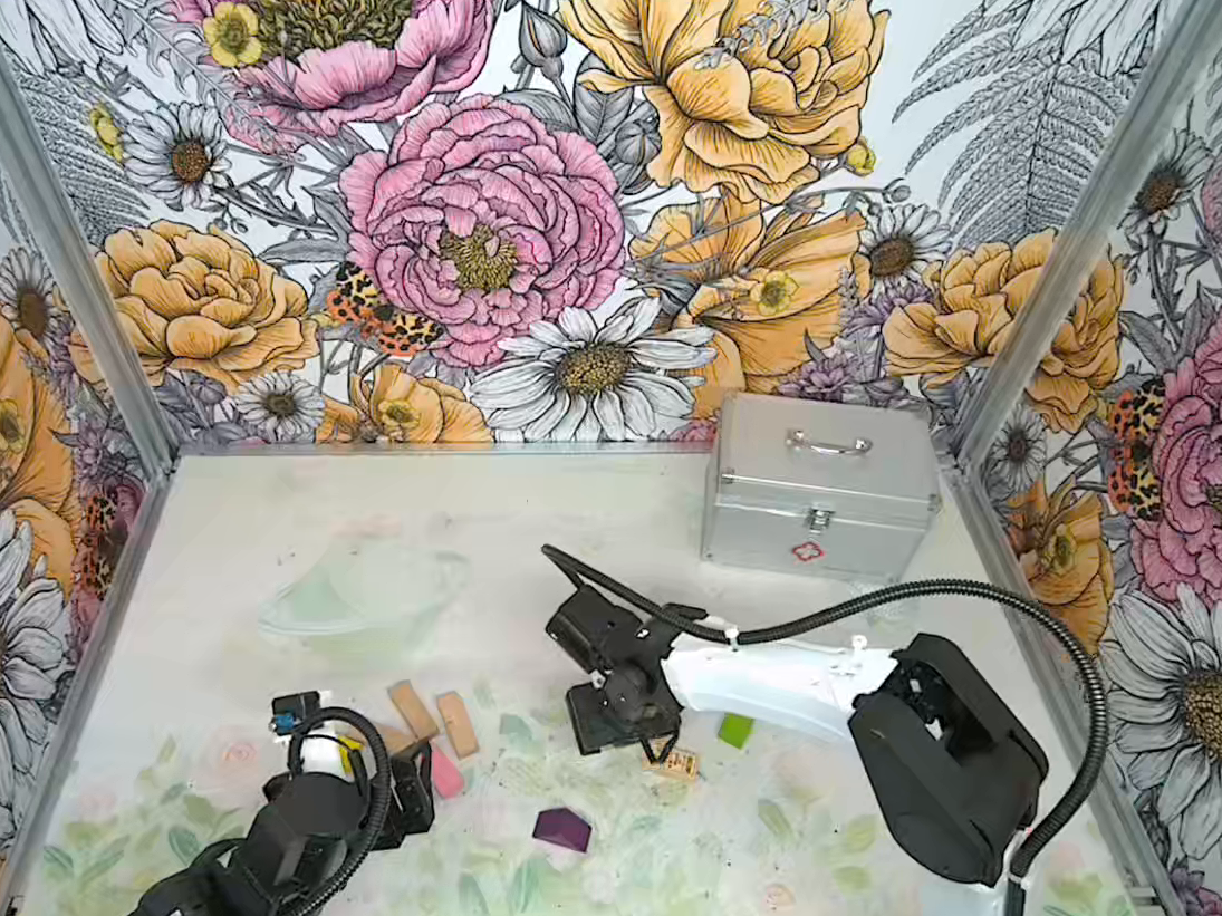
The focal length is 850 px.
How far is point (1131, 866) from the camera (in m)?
0.883
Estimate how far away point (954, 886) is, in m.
0.528
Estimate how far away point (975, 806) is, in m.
0.508
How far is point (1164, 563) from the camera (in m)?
0.906
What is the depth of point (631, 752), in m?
0.938
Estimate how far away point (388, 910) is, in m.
0.822
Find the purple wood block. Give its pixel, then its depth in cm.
(565, 827), 88.3 cm
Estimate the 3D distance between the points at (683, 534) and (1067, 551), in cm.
47.6
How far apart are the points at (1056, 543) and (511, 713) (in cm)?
73.4
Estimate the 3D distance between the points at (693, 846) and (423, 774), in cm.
31.6
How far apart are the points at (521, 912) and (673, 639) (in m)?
0.351
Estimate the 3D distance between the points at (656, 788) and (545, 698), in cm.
15.9
